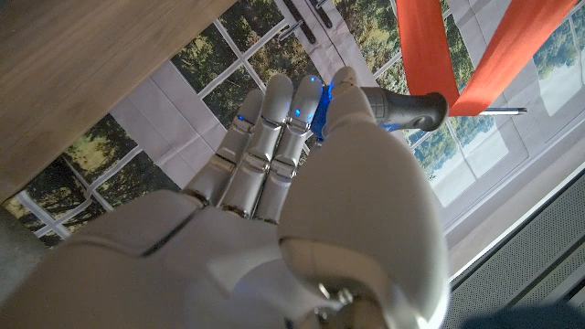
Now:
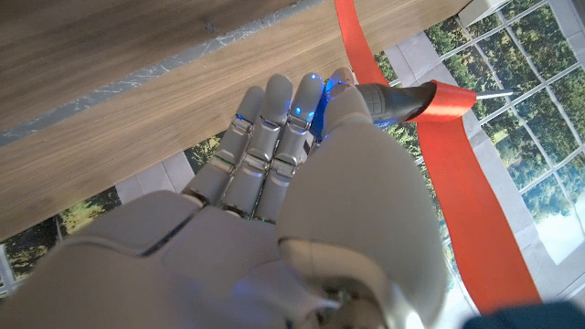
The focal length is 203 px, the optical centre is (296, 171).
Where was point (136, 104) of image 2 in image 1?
out of view
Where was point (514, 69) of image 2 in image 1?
out of view
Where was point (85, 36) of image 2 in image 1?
out of view
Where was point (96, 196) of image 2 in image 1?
[94, 128]
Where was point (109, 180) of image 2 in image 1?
[102, 104]
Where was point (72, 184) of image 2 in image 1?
[65, 108]
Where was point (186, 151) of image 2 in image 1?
[173, 59]
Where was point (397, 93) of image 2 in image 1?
moved
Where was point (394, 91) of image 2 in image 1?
moved
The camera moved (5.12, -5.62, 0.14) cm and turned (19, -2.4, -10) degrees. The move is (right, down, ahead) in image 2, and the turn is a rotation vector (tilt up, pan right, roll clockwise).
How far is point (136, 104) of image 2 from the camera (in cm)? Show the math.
Match in image 1: out of view, so can't triangulate
Estimated depth ≈ 24.4 cm
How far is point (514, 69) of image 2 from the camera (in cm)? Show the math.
Match in image 1: out of view, so can't triangulate
Estimated depth ≈ 59.2 cm
